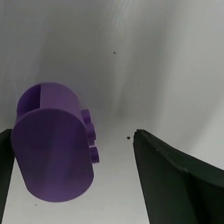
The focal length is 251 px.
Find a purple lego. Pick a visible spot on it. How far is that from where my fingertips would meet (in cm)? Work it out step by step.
Where the fingertips would meet: pixel (73, 137), depth ≈ 14.9 cm
Purple lego: pixel (54, 149), depth ≈ 12.3 cm
Forward = object depth − fingertip depth = 12.3 − 14.9 = -2.6 cm
Right of the fingertips ≈ -0.9 cm
Down from the fingertips ≈ 0.2 cm
Distance = √(forward² + right² + down²) = √((-2.6)² + (-0.9)² + 0.2²) = 2.8 cm
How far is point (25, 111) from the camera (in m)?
0.136
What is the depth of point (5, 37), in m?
0.128
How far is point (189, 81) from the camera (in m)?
0.152
